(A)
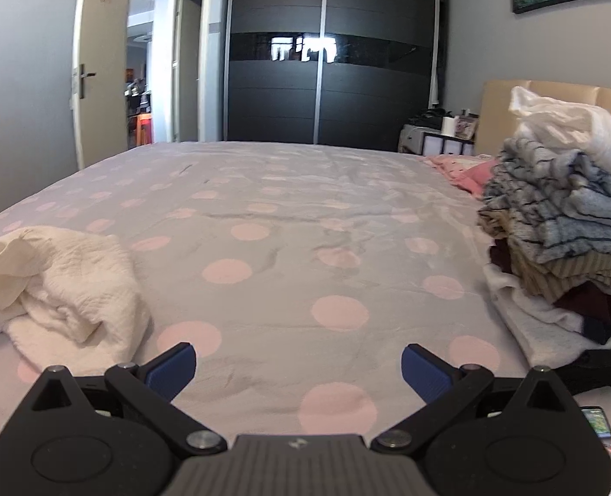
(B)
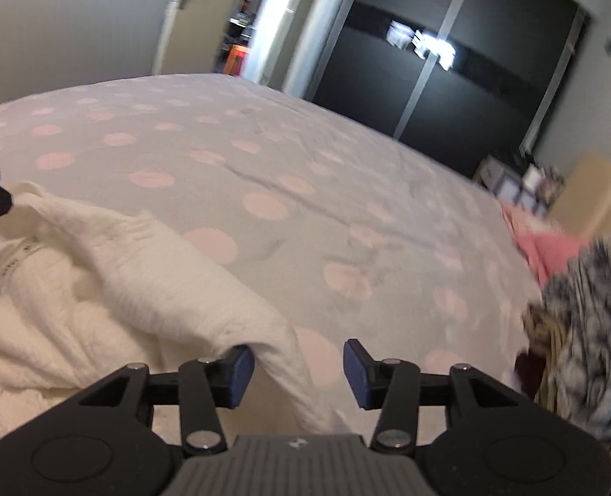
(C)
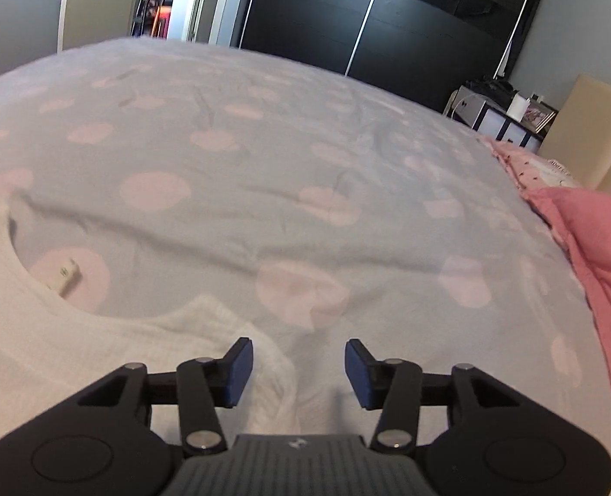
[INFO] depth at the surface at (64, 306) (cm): 17.2
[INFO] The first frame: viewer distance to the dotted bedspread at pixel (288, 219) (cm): 67.9
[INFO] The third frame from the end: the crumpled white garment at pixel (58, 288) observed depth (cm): 28.9
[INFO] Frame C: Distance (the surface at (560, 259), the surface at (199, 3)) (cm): 368.9
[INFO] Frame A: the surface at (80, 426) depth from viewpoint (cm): 4.8
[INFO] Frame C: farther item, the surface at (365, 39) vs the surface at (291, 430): surface at (365, 39)
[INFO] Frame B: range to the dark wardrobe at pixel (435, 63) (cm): 199.7
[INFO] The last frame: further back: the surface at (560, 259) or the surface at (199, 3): surface at (199, 3)
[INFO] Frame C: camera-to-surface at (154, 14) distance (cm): 268.8
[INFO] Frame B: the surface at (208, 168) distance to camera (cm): 55.4
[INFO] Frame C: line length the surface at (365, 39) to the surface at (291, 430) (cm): 218.2
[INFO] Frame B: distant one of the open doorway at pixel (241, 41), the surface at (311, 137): open doorway at pixel (241, 41)
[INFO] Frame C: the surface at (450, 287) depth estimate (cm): 30.5
